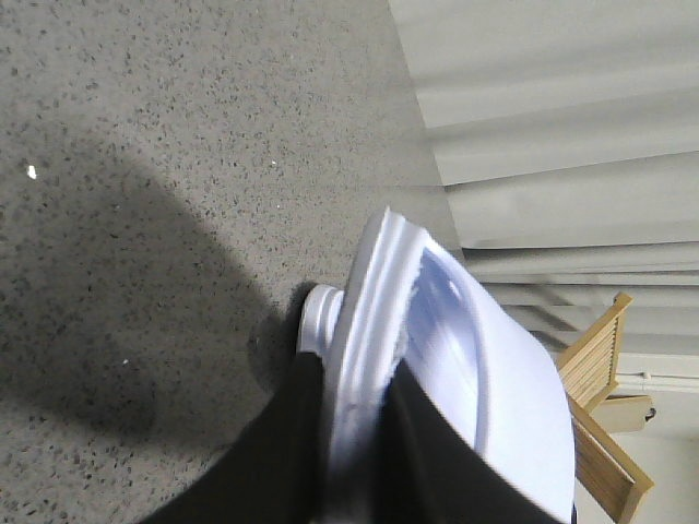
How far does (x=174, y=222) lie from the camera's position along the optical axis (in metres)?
0.248

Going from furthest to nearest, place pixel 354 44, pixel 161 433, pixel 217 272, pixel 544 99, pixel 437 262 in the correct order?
pixel 544 99 → pixel 354 44 → pixel 217 272 → pixel 161 433 → pixel 437 262

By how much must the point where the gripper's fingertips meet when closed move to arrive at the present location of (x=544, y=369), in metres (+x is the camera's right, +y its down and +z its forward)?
(0.055, 0.003, 0.037)

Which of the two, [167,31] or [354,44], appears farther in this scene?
[354,44]

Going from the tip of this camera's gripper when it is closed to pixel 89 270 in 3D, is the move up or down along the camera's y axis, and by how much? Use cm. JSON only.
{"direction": "up", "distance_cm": 2.2}

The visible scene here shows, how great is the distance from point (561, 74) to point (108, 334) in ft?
1.870

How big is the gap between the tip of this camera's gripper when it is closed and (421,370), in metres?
0.034

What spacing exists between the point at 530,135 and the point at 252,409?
1.824 ft

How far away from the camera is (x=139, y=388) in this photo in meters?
0.225

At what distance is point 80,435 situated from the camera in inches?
7.78

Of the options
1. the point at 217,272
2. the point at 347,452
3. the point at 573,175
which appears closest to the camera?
the point at 347,452

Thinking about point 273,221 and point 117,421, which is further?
point 273,221

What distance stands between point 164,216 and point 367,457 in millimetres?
180

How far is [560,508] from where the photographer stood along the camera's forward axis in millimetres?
128

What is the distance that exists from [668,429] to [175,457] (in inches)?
66.02

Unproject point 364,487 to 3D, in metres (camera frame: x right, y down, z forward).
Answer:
(0.002, 0.041, 0.090)

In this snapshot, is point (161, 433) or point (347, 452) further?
point (161, 433)

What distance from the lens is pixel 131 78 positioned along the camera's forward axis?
22.6 cm

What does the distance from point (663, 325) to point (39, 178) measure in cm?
114.9

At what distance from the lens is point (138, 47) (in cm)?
23.0

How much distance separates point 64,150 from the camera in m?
0.195

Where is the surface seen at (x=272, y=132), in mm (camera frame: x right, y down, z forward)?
(-48, -67, 334)

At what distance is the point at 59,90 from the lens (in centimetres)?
19.4

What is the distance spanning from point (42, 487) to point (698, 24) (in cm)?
65.1

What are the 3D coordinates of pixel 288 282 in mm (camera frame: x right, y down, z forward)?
(-40, 27, 347)

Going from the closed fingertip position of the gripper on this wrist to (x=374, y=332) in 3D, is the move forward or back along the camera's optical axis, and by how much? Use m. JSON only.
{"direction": "back", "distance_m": 0.017}

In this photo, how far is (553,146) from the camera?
71.1 centimetres
